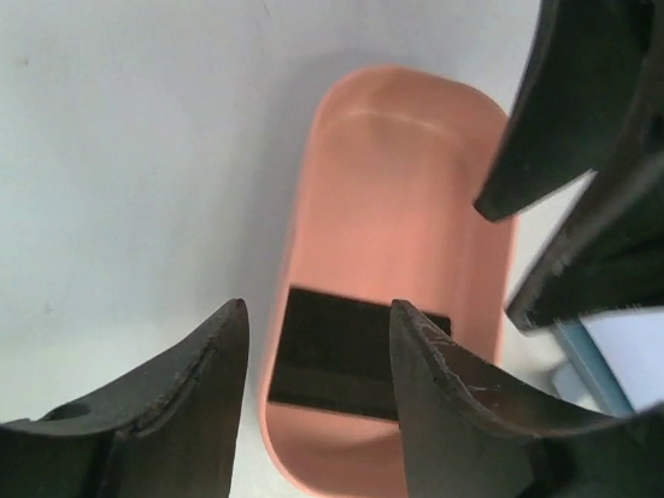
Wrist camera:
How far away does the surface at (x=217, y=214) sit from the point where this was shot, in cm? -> 25.1 centimetres
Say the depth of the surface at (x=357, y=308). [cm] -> 25.5 centimetres
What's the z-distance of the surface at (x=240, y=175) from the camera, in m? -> 0.256 metres
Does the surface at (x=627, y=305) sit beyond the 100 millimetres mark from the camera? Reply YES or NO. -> YES
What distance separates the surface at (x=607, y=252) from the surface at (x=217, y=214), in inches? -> 6.7 inches
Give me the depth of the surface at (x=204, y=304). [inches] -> 9.6 inches
